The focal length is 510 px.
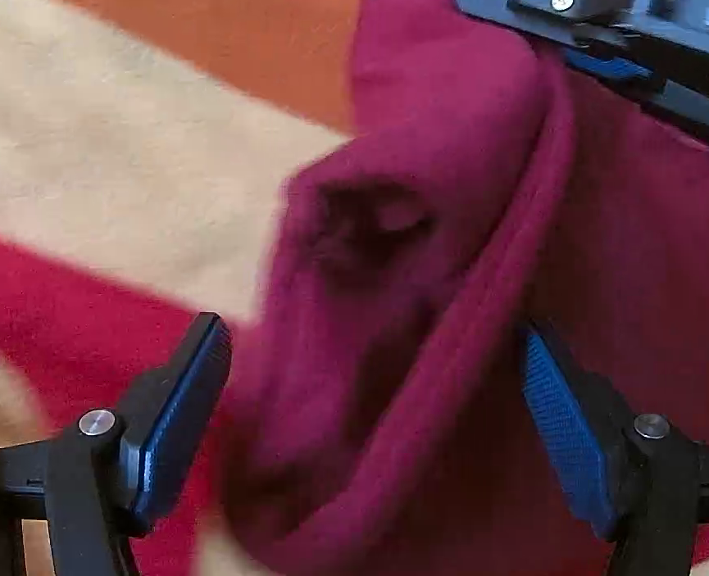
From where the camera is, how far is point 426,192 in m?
0.116

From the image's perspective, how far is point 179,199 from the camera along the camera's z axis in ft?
0.470

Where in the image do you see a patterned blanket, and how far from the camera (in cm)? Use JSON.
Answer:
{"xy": [51, 61], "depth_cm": 12.4}

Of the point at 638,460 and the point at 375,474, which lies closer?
the point at 638,460

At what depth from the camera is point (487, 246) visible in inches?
4.80

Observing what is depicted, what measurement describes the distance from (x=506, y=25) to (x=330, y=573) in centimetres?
16.5

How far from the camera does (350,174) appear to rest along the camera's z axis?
0.120m

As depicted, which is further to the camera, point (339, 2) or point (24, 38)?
point (339, 2)

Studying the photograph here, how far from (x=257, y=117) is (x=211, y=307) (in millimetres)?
70

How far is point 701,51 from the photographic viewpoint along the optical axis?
0.079 meters

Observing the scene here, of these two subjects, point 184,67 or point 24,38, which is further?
point 184,67

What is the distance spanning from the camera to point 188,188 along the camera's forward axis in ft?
0.478

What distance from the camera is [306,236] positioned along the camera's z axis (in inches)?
5.12

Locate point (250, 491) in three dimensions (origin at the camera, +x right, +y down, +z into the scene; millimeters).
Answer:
(-28, 56, 129)

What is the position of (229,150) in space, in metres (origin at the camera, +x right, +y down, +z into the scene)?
(-0.041, -0.044, 0.157)

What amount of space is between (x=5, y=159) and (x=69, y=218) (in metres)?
0.026

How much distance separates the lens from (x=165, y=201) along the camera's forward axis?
14.1 centimetres

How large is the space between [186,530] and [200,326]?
61mm
